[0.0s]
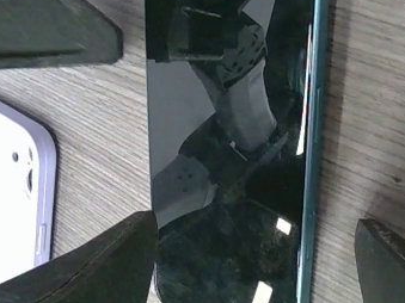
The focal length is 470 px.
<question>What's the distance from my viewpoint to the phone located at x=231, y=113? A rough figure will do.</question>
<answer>around 160 millimetres</answer>
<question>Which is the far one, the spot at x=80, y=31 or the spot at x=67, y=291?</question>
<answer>the spot at x=80, y=31</answer>
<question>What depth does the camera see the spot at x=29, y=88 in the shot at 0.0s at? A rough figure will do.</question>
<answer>around 245 millimetres</answer>
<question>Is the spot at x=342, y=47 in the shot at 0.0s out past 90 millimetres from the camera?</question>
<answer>yes</answer>
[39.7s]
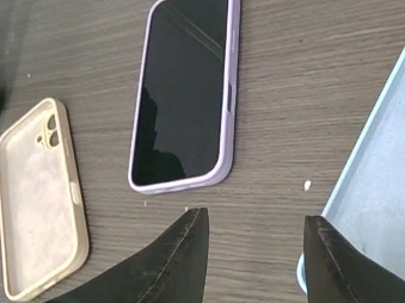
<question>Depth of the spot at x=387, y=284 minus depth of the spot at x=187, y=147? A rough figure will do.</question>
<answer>around -208 millimetres</answer>
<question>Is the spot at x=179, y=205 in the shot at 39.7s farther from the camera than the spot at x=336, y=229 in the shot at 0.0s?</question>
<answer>yes</answer>
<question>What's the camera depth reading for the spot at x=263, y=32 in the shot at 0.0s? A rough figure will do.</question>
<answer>around 146 millimetres</answer>
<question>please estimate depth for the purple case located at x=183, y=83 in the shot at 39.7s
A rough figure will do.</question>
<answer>around 312 millimetres</answer>
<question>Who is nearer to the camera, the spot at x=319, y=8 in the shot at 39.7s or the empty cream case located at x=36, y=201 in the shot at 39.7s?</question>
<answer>the spot at x=319, y=8 in the shot at 39.7s</answer>
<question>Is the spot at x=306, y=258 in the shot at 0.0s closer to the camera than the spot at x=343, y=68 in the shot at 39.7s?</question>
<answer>yes</answer>
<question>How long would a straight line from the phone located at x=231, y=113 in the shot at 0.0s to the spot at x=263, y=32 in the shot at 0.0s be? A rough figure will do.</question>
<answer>around 29 millimetres</answer>
